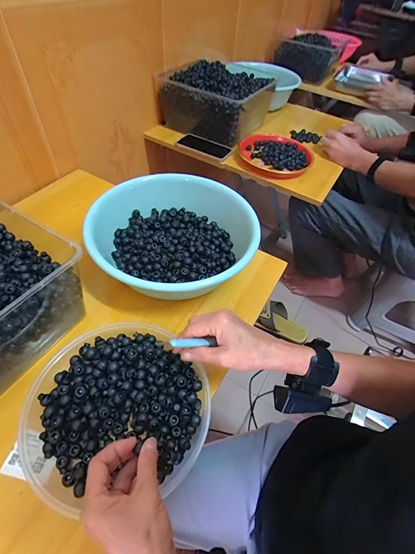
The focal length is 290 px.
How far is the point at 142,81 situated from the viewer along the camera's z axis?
79.8 centimetres

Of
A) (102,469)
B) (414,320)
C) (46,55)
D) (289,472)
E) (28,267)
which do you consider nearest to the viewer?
(102,469)

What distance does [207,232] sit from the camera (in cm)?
58.3

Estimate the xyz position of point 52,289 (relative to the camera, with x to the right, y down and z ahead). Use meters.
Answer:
(-0.211, 0.017, 0.388)

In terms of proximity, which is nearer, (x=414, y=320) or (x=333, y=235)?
(x=333, y=235)

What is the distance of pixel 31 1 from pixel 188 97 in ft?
1.304

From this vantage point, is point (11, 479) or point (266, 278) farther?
point (266, 278)

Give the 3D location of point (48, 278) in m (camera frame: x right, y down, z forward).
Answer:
(-0.194, 0.002, 0.348)

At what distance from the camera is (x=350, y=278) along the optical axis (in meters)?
1.253

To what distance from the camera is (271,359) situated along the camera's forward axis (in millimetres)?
334

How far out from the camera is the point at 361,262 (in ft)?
3.956

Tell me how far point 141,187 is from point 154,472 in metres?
0.481

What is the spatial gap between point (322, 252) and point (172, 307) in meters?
0.902

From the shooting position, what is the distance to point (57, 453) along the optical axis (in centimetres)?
34.5

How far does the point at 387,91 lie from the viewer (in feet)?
3.529

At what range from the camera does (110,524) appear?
0.239 meters

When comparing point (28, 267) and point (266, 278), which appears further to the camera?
point (266, 278)

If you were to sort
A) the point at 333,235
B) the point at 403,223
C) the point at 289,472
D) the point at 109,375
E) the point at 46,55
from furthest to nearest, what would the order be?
the point at 333,235, the point at 403,223, the point at 46,55, the point at 109,375, the point at 289,472

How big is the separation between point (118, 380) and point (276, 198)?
3.356 ft

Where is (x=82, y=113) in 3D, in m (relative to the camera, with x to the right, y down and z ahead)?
(-0.305, -0.400, 0.699)

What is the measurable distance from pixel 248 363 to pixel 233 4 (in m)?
1.121

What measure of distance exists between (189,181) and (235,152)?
29.7cm

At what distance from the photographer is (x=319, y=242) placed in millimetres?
1134
